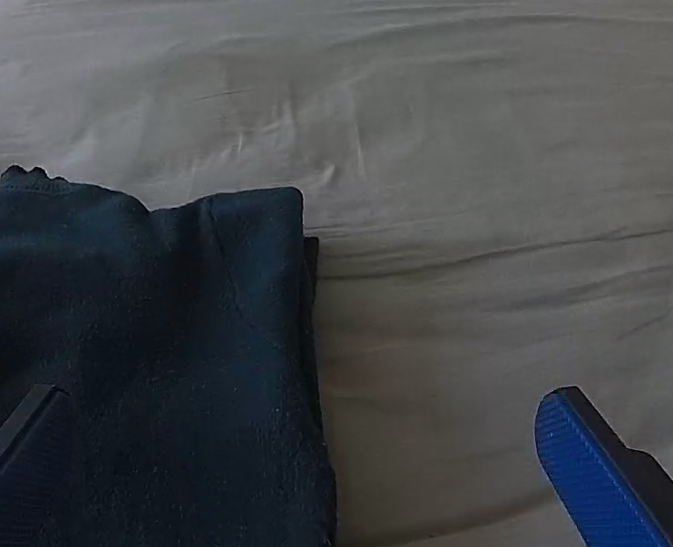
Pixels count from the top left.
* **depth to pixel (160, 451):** 23.2 centimeters
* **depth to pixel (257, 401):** 25.1 centimeters
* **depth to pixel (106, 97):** 47.3 centimeters
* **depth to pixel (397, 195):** 37.4 centimeters
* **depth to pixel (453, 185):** 38.1 centimeters
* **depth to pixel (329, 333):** 29.3 centimeters
